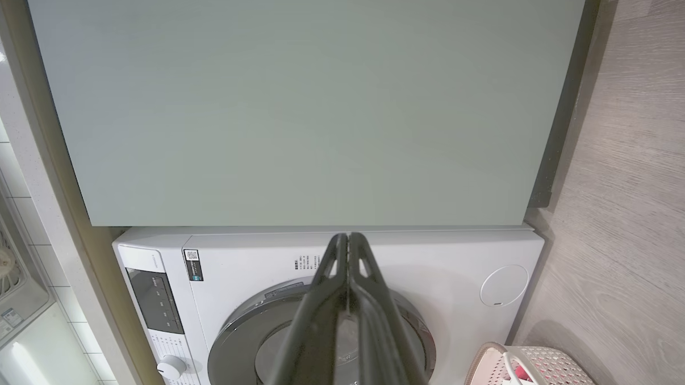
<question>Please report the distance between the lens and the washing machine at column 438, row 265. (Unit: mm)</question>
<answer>Approximately 556 millimetres.</answer>
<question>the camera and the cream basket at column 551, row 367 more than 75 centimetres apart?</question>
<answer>No.</answer>
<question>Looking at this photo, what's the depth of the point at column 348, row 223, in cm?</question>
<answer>Roughly 52.4 centimetres from the viewpoint.</answer>
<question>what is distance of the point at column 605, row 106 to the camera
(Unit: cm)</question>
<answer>49.0 centimetres from the camera.</answer>
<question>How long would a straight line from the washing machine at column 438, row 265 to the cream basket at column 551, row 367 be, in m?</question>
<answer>It comes to 0.271 metres.</answer>
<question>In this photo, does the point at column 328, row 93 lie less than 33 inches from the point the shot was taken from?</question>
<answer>Yes.</answer>
